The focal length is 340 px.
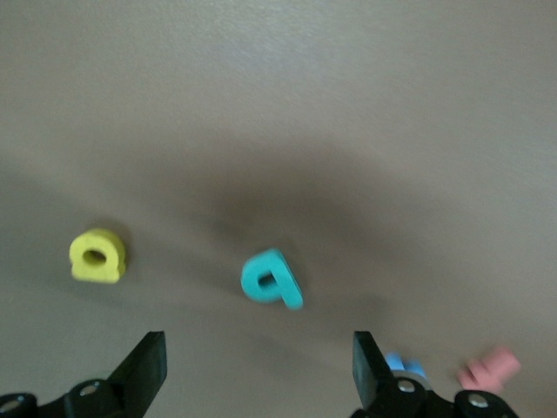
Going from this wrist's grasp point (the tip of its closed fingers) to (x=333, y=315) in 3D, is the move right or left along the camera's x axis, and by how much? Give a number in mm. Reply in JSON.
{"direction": "right", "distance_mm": 39}

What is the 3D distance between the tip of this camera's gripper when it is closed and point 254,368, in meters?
0.044

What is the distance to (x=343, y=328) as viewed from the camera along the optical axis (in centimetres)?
18.8

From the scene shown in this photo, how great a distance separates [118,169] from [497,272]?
0.655 ft

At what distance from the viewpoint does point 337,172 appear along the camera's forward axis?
161 mm

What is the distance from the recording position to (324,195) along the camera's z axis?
0.538 feet

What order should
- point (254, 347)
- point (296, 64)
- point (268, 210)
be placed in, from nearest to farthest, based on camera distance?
point (296, 64), point (268, 210), point (254, 347)

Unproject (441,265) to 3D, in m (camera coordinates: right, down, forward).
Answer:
(0.084, 0.027, 0.176)

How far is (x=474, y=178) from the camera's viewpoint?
0.161 m

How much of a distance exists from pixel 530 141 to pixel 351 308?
0.391ft

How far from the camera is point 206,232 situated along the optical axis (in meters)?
0.170

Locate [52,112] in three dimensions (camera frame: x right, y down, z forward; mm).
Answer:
(-104, -46, 152)

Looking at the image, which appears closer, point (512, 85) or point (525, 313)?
point (512, 85)

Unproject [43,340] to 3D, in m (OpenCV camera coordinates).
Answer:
(-0.136, 0.073, 0.191)

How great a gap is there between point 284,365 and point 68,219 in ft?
0.464

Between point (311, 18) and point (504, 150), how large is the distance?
10.7cm

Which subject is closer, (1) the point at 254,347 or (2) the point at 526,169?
(2) the point at 526,169

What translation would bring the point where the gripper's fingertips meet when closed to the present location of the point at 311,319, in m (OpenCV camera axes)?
(0.027, -0.003, 0.022)

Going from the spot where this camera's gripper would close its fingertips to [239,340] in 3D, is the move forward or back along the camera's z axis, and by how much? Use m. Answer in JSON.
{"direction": "forward", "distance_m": 0.027}

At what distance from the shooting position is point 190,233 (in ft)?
0.559

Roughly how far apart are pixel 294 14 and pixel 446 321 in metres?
0.174

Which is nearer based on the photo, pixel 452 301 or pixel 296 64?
pixel 296 64

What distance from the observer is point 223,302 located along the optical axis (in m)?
0.183

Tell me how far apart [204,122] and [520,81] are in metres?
0.142

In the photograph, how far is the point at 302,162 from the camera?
0.159 m

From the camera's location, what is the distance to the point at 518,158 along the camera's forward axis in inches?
6.23

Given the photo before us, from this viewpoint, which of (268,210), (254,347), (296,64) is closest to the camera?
(296,64)
